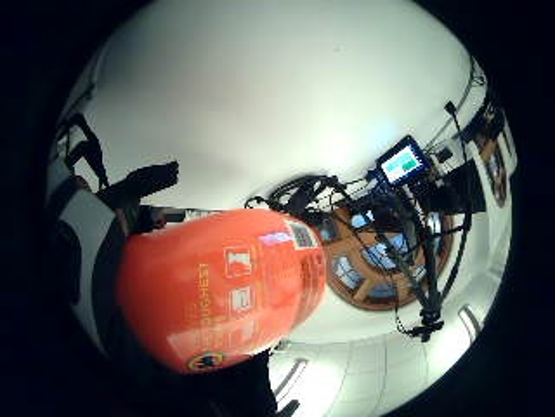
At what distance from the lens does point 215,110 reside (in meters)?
0.083

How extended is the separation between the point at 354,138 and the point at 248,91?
0.179 meters

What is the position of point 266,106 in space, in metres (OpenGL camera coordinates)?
(-0.013, 0.078, -0.097)

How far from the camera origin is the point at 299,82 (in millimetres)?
83

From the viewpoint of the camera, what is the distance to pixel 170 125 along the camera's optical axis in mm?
74

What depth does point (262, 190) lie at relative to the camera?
0.835 feet

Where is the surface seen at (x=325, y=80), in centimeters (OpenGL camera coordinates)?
(3.7, 10.2, -8.6)

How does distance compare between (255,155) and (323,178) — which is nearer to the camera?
(255,155)

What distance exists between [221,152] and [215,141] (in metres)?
0.016

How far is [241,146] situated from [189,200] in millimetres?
133

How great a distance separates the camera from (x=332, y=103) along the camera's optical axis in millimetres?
112

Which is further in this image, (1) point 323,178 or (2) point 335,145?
(1) point 323,178

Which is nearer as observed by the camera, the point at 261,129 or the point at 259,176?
the point at 261,129

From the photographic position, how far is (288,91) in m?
0.089

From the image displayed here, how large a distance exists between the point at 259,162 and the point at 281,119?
6.8 centimetres

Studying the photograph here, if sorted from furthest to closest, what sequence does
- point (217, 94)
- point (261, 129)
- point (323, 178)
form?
point (323, 178), point (261, 129), point (217, 94)

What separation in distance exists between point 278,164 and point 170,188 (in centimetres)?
15.1

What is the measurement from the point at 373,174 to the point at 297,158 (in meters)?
0.319

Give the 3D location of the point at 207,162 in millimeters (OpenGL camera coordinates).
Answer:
(-82, 41, -131)

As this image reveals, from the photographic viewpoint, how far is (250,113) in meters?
0.099

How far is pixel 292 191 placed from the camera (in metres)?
0.308

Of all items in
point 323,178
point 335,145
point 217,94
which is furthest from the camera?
point 323,178

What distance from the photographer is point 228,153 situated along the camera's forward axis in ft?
0.436
